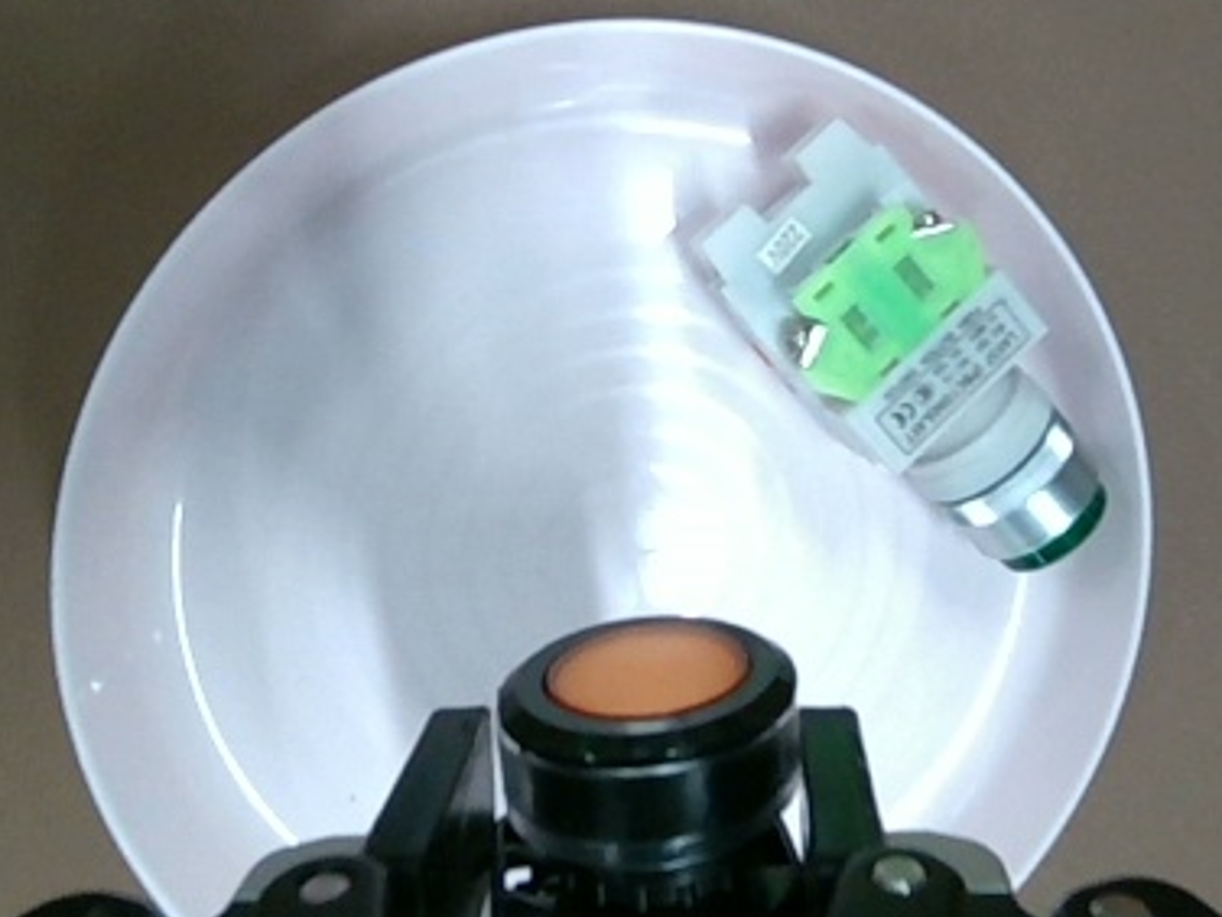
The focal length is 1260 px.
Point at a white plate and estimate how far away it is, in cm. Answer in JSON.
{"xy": [430, 414], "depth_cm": 21.2}
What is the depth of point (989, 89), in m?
0.232
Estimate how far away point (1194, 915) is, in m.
0.108
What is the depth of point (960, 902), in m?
0.114
